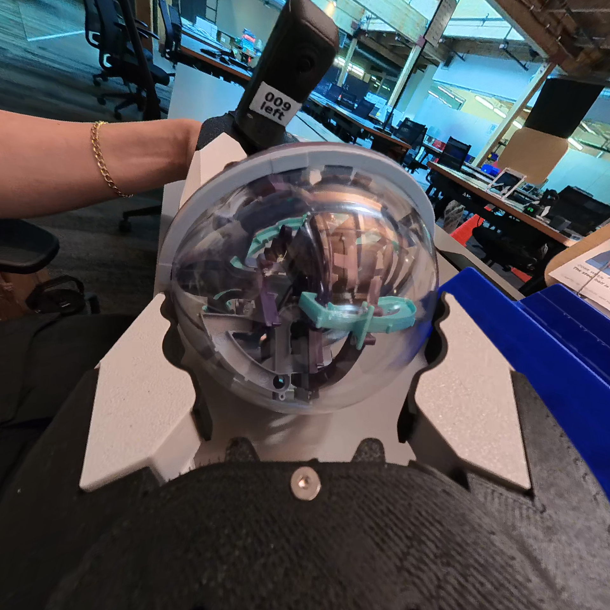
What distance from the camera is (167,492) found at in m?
0.048

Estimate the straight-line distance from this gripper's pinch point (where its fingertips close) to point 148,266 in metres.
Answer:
1.362

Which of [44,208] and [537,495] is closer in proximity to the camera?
[537,495]

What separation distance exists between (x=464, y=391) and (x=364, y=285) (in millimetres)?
55

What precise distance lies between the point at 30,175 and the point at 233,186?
0.827 feet

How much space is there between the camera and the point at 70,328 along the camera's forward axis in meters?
0.244

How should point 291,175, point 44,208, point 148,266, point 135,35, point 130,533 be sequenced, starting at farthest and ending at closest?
1. point 148,266
2. point 135,35
3. point 44,208
4. point 291,175
5. point 130,533

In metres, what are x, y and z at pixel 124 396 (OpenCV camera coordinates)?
(-0.050, 0.025, 0.070)

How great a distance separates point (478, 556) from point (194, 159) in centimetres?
21.2

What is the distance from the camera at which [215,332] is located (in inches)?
4.77

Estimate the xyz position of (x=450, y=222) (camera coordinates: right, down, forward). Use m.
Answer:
(1.470, -0.829, 2.583)

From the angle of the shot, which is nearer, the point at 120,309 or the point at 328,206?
the point at 328,206

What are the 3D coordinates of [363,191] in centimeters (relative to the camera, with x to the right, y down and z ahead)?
(2.5, -5.0, 11.2)

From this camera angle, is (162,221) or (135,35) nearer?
(162,221)

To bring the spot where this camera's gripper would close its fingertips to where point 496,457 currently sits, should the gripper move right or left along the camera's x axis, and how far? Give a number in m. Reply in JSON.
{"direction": "right", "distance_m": 0.043}

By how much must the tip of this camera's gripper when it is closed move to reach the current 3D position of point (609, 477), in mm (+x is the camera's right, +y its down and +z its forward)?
(224, 142, 36)

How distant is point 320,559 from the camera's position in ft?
0.133

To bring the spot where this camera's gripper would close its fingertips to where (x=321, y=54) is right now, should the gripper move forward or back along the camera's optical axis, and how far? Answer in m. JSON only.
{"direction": "forward", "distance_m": 0.036}

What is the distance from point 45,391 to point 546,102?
2364 mm

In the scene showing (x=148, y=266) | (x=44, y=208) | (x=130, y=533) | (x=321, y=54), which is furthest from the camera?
(x=148, y=266)

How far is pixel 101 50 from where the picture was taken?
2.262 m

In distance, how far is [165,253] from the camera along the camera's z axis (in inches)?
4.61

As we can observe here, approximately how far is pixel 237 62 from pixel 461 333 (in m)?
3.549

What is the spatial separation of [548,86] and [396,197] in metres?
2.184

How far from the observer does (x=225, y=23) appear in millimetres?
4849

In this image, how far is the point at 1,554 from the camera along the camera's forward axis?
4.4 centimetres

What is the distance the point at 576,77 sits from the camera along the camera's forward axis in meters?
4.904
